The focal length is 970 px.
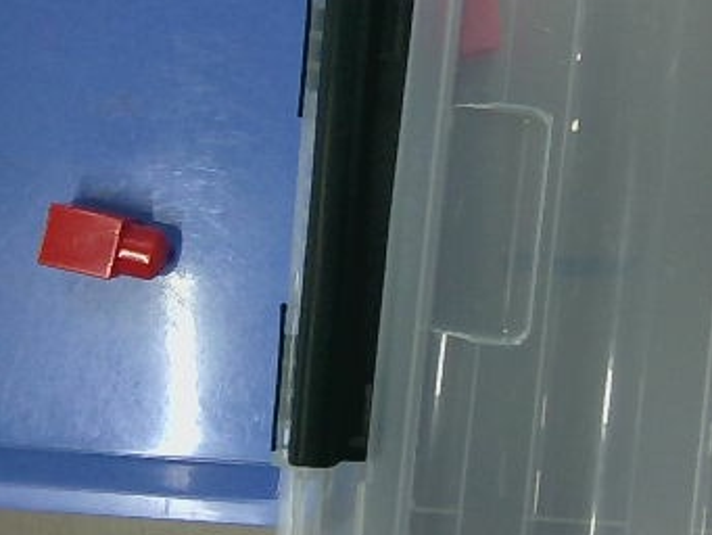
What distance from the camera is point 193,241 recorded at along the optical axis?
0.518m

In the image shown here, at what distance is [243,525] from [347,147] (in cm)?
26.5

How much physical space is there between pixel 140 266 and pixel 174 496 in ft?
0.386

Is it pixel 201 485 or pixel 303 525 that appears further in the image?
pixel 201 485

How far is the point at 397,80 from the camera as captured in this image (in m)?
0.342

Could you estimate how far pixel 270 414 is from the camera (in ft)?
1.712

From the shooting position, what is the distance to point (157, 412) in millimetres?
525

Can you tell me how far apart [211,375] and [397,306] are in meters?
0.200

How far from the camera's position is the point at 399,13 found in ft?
1.117

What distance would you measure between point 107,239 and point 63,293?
53 millimetres

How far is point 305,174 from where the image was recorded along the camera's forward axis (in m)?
0.345

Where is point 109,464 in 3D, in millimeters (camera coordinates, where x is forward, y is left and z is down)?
(522, 127, 102)

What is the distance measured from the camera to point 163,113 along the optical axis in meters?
0.514

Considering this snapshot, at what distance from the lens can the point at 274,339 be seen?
1.703 ft

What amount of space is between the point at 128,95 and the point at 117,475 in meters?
0.197

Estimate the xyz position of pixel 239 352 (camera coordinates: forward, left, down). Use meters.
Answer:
(0.521, 0.061, 0.044)

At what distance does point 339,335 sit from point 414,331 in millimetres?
29

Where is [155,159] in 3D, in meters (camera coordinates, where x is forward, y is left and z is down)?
(0.516, 0.105, -0.057)

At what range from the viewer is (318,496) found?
0.347m

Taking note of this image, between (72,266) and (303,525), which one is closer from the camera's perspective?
(303,525)
